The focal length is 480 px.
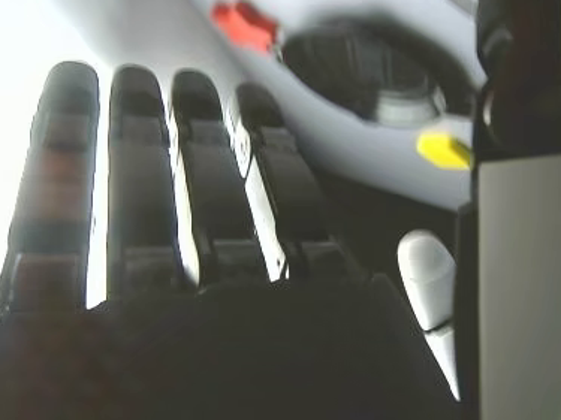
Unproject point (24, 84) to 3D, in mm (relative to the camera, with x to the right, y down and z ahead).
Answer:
(-199, -98, 383)

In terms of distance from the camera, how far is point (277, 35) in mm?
452

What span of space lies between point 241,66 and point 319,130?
14.5 cm

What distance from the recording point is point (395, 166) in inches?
26.41

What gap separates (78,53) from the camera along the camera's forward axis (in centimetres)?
41.1

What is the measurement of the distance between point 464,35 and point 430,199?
45.2 centimetres

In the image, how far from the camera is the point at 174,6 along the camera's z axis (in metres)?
0.468

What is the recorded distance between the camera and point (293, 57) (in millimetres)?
454

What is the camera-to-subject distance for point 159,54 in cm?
47.4

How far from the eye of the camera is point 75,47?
0.407 meters

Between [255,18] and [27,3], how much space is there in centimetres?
18.3

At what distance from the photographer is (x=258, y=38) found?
45.6 cm

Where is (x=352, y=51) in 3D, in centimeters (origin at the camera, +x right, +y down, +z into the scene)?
(6.3, -14.0, 42.0)

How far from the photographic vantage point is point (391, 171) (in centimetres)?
69.6

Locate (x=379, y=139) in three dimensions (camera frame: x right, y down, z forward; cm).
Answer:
(12.4, -8.8, 59.4)
